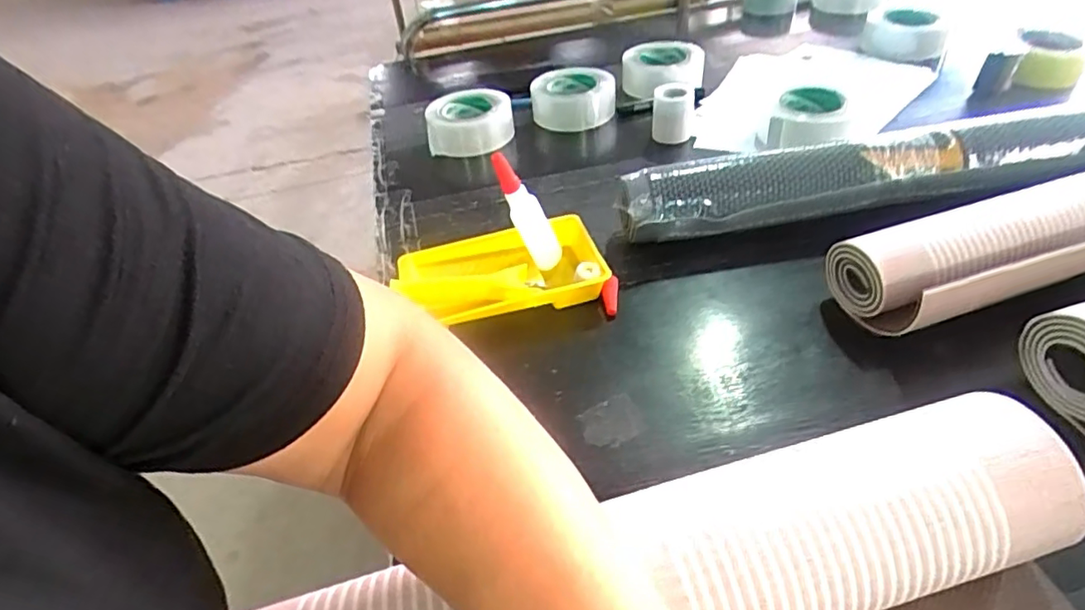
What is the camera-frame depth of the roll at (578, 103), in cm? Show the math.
Edge pixels: (530, 100), (615, 100)
Actual span across the view ≈ 12.8 cm
Span in pixels = 615 − 530 = 85 px
Focal length ≈ 590 px
Distance = focal length × actual span ÷ span in pixels = 590 × 12.8 ÷ 85 = 88.8 cm
